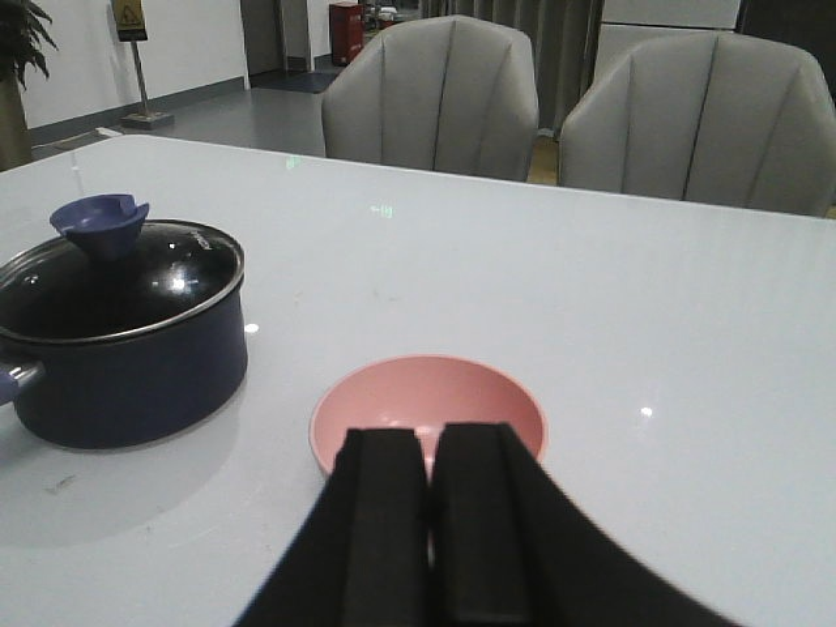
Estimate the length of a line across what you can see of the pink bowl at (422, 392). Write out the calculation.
Actual size ≈ 13.5 cm
Opposite edges: (313, 416), (542, 410)
Size in pixels = sqrt((542 - 313)^2 + (416 - 410)^2) = 229 px
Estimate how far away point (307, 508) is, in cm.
38.8
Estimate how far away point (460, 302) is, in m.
0.616
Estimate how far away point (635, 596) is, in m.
0.071
